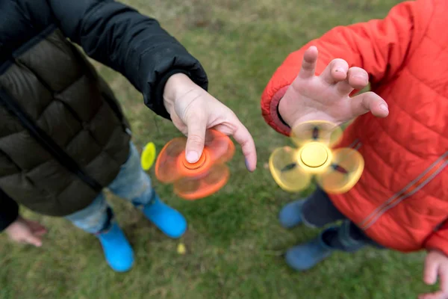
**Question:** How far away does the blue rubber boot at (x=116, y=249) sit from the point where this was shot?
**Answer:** Estimated at 151.6 centimeters.

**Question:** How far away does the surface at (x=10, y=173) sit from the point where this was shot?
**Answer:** Estimated at 102.4 centimeters.

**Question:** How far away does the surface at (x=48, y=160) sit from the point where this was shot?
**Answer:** Estimated at 106.3 centimeters.

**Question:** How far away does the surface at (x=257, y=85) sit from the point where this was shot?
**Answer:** Estimated at 198.1 centimeters.

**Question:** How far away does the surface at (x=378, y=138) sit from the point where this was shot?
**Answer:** Estimated at 101.5 centimeters.

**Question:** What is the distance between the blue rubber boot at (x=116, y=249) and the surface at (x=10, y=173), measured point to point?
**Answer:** 59.1 centimeters or so.

